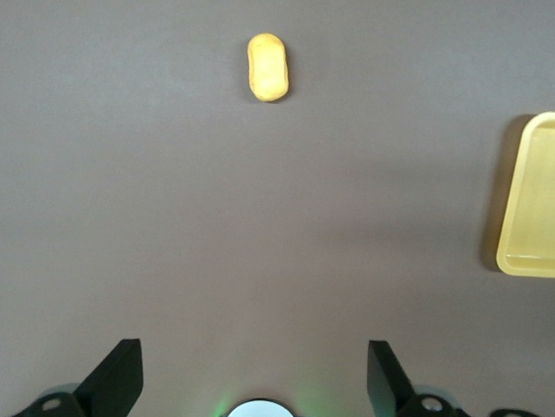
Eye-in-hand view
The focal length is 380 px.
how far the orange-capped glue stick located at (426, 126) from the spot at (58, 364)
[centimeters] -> I can't spot any orange-capped glue stick.
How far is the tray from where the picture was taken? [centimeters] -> 62.3 centimeters.
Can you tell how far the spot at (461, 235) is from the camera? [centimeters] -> 62.8 centimeters.
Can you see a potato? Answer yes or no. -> Yes.
